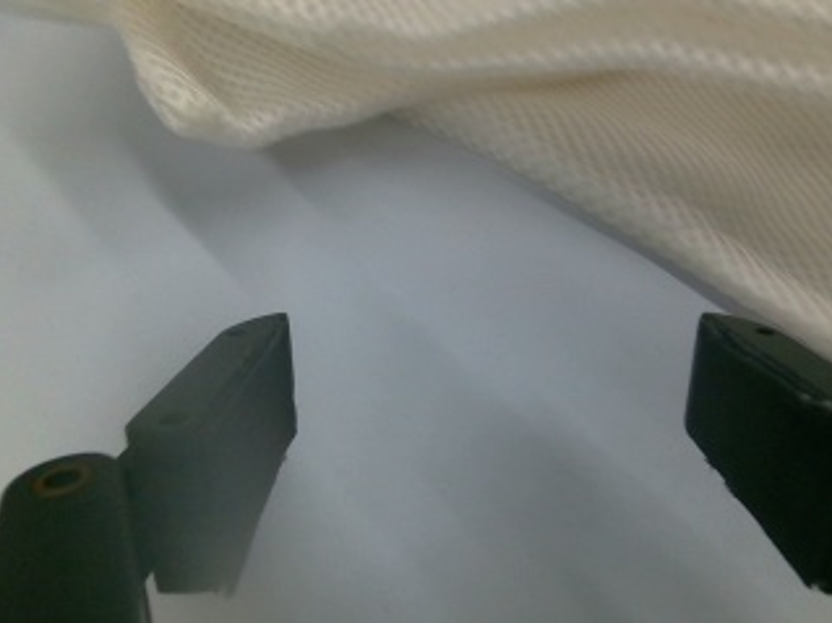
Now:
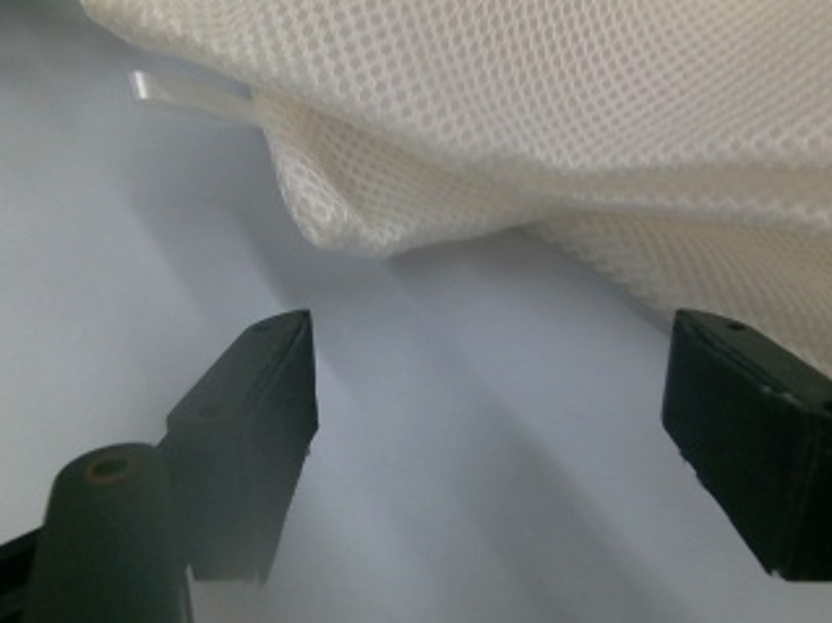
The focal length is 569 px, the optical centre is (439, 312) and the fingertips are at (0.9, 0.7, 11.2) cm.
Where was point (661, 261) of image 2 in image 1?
[540, 133]
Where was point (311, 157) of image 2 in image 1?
[166, 49]
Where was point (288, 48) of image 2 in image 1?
out of view
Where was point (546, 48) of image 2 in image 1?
out of view
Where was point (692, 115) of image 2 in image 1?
out of view
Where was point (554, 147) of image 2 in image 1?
[403, 14]
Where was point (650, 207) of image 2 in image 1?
[503, 66]
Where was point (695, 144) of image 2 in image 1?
out of view
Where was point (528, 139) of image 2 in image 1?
[375, 8]
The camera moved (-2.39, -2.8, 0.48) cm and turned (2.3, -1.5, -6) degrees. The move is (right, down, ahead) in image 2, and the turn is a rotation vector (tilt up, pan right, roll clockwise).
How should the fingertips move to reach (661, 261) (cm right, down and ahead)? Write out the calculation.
Same point in image 1: (540, 133)
Lens distortion: small
Corrected for the turn = (540, 133) rotated by (-2.3, 1.5, 6) degrees = (571, 169)
Disparity in y = 169 - 261 = -92 px
Pixels from centre = 169 - 312 = -143 px
Depth = (focal length * move down - pixels from centre * move ahead) / disparity = (569 * (-2.8) - (-143) * 0.48) / (-92) = (-1593.2 - (-68.64)) / (-92) = -1524.56 / (-92) = 16.6 cm
Right of the camera = (x - centre x) * depth / focal length = (661 - 439) * 16.6 / 569 = 6.5 cm
Down from the camera = (y - centre y) * depth / focal length = (261 - 312) * 16.6 / 569 = -1.5 cm
From the fingertips = (right, down, depth) - fingertips = (6.5, -1.5, 16.6) - (0.9, 0.7, 11.2) = (5.6, -2.2, 5.4) cm
Between the fingers? no
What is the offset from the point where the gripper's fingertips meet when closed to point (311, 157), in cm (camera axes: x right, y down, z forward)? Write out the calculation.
Same point in image 1: (166, 49)
Lens distortion: small
Corrected for the turn = (166, 49) rotated by (-2.3, 1.5, 6) degrees = (216, 54)
Disparity in y = 54 - 157 = -103 px
Pixels from centre = 54 - 312 = -258 px
Depth = (focal length * move down - pixels from centre * move ahead) / disparity = (569 * (-2.8) - (-258) * 0.48) / (-103) = (-1593.2 - (-123.84)) / (-103) = -1469.36 / (-103) = 14.3 cm
Right of the camera = (x - centre x) * depth / focal length = (311 - 439) * 14.3 / 569 = -3.2 cm
Down from the camera = (y - centre y) * depth / focal length = (157 - 312) * 14.3 / 569 = -3.9 cm
From the fingertips = (right, down, depth) - fingertips = (-3.2, -3.9, 14.3) - (0.9, 0.7, 11.2) = (-4.1, -4.6, 3.1) cm
Between the fingers? no
